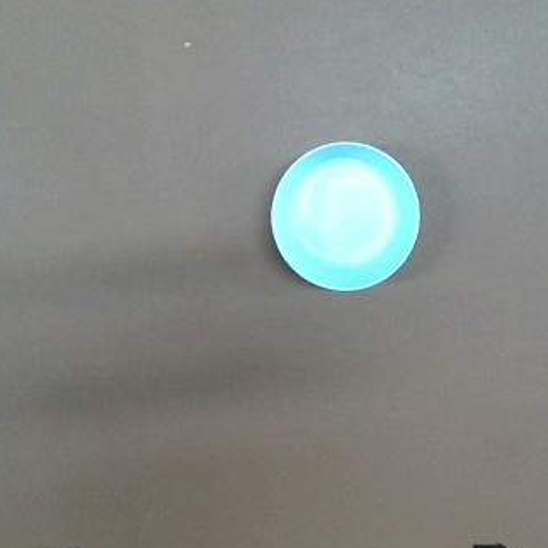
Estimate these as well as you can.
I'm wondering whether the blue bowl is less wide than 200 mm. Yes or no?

Yes.

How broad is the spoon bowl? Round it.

No spoon bowl in view, so I can't say.

